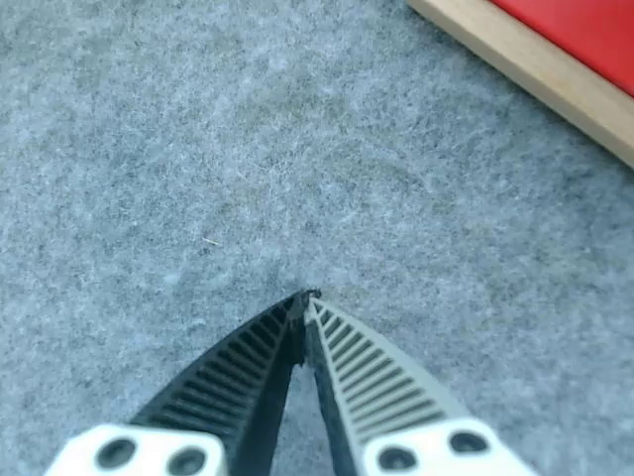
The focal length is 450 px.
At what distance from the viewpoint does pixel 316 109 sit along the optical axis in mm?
141

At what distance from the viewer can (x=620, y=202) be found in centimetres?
11.8

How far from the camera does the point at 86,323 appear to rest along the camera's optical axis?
158mm

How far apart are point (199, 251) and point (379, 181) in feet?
0.207

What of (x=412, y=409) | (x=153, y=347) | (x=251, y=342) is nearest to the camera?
(x=412, y=409)

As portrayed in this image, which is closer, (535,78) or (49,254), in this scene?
(535,78)

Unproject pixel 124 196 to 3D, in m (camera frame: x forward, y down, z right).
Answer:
(0.158, -0.015, -0.067)

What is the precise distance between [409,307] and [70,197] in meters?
0.126

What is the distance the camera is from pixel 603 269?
0.385 ft

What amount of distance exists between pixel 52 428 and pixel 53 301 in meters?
0.044

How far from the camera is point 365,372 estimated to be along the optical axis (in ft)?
0.302

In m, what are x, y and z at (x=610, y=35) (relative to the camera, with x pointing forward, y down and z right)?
(0.112, -0.051, 0.074)

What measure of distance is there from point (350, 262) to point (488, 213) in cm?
4.2

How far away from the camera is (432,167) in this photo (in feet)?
0.429

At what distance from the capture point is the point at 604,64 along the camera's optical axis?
112 millimetres

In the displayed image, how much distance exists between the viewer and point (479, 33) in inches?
4.81

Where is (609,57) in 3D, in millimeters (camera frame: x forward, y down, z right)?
(112, -46, 74)

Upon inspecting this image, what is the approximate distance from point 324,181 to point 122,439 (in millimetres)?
90

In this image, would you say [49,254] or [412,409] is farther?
[49,254]

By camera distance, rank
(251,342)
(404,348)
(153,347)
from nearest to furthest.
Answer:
(251,342), (404,348), (153,347)

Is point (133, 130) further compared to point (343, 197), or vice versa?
point (133, 130)

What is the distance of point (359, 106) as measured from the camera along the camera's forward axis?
0.138 metres

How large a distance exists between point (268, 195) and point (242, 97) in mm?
35
